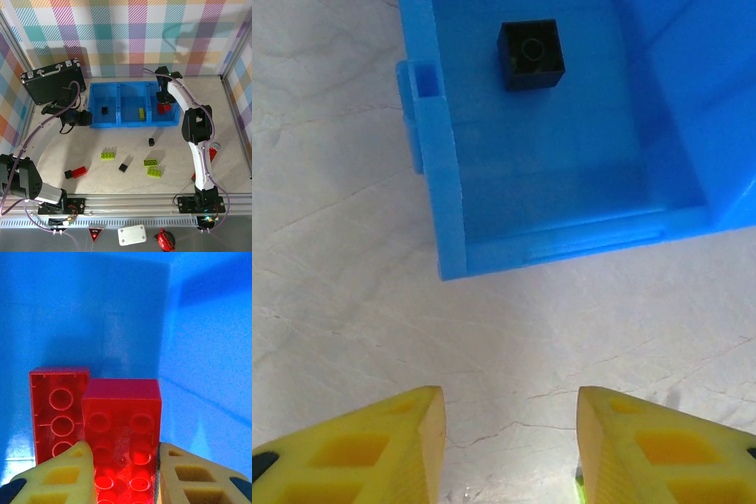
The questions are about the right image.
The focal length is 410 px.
> What is the distance that the fingertips are from the black cube at (532, 54)?
A. 207 mm
B. 112 mm
C. 61 mm
A. 207 mm
> Which side would I find the container at (451, 210) on relative to my fingers, left or right?
A. right
B. left
B. left
> Teleop question: on the wrist feed, do I drive up or down to aim at the container at (451, 210)?
A. up
B. down
A. up
